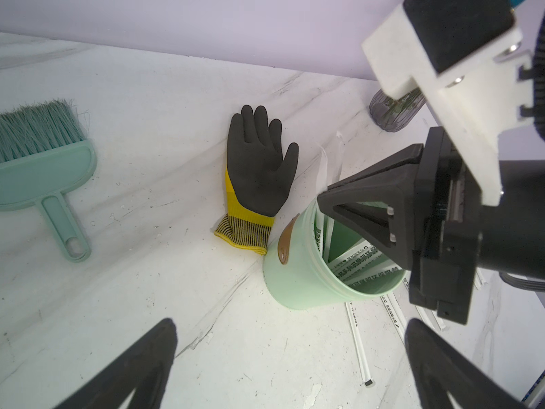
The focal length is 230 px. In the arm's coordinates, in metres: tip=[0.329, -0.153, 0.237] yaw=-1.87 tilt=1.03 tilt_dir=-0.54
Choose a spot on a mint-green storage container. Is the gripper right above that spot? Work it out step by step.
Mint-green storage container: pixel (302, 283)
Where the gripper would land: (225, 336)
Error right in the image ≈ 0.057 m
Error up in the image ≈ 0.043 m
Image right, in the arm's axes = (cos(yaw), sin(yaw)) = (cos(-1.87), sin(-1.87)) = (-0.295, -0.956)
Image up, in the arm's axes = (-sin(yaw), cos(yaw)) = (0.956, -0.295)
Move = error right × image right + error up × image up = 0.057 × (-0.295, -0.956) + 0.043 × (0.956, -0.295) = (0.024, -0.067) m
Target = tip + move = (0.329, -0.153) + (0.024, -0.067) = (0.353, -0.220) m
Distance to move = √(0.024² + (-0.067)²) = 0.071 m
Lined up (within 0.02 m)? 0.071 ≥ 0.02, so no
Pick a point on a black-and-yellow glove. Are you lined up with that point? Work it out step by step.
Black-and-yellow glove: pixel (259, 173)
Where the gripper would land: (225, 336)
Error right in the image ≈ 0.020 m
Error up in the image ≈ 0.208 m
Image right, in the arm's axes = (cos(yaw), sin(yaw)) = (cos(-1.87), sin(-1.87)) = (-0.295, -0.956)
Image up, in the arm's axes = (-sin(yaw), cos(yaw)) = (0.956, -0.295)
Move = error right × image right + error up × image up = 0.020 × (-0.295, -0.956) + 0.208 × (0.956, -0.295) = (0.193, -0.080) m
Target = tip + move = (0.329, -0.153) + (0.193, -0.080) = (0.522, -0.233) m
Distance to move = √(0.193² + (-0.080)²) = 0.209 m
Lined up (within 0.02 m)? 0.209 ≥ 0.02, so no
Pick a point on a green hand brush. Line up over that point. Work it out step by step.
Green hand brush: pixel (34, 159)
Where the gripper would land: (225, 336)
Error right in the image ≈ -0.238 m
Error up in the image ≈ 0.164 m
Image right, in the arm's axes = (cos(yaw), sin(yaw)) = (cos(-1.87), sin(-1.87)) = (-0.295, -0.956)
Image up, in the arm's axes = (-sin(yaw), cos(yaw)) = (0.956, -0.295)
Move = error right × image right + error up × image up = -0.238 × (-0.295, -0.956) + 0.164 × (0.956, -0.295) = (0.227, 0.179) m
Target = tip + move = (0.329, -0.153) + (0.227, 0.179) = (0.556, 0.026) m
Distance to move = √(0.227² + 0.179²) = 0.289 m
Lined up to begin with (within 0.02 m)? 0.289 ≥ 0.02, so no
